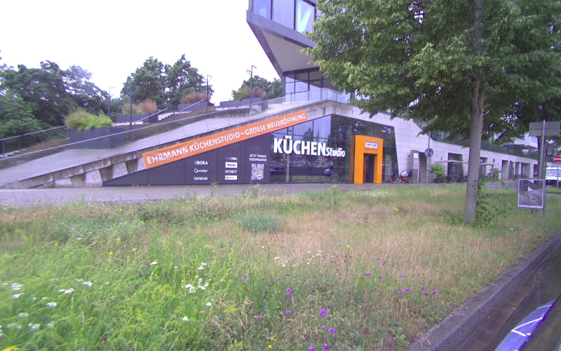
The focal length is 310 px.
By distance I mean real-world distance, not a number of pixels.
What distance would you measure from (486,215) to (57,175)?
16.0 meters

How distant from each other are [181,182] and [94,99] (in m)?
31.0

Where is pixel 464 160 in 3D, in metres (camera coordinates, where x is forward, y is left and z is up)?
(39.24, -22.40, 1.72)

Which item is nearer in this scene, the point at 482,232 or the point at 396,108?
the point at 482,232

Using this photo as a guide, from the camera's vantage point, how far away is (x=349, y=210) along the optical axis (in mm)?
8979

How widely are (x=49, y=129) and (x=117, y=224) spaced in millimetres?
36915

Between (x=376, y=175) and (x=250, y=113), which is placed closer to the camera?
(x=250, y=113)

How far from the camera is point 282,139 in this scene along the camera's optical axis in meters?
21.7

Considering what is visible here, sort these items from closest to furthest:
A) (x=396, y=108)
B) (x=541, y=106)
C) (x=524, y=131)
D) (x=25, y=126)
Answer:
(x=396, y=108) → (x=541, y=106) → (x=524, y=131) → (x=25, y=126)

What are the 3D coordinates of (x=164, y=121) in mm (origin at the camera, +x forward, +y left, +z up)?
(24115, 9009, 4004)

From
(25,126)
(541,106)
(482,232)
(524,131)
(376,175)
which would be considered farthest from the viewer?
(25,126)

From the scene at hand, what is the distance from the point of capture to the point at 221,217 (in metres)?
6.94

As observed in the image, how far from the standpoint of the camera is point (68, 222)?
500 cm

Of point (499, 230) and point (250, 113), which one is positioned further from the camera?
point (250, 113)

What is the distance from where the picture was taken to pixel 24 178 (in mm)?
12821

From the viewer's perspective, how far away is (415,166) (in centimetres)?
3326

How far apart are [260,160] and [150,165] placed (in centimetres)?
704

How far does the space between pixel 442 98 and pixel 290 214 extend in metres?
4.69

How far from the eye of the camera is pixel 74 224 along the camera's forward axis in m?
4.81

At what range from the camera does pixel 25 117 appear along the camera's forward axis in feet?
103

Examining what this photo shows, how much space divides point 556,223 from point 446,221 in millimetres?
3488

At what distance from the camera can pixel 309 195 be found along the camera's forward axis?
441 inches

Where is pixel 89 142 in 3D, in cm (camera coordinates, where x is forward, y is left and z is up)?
(1472, 915, 152)
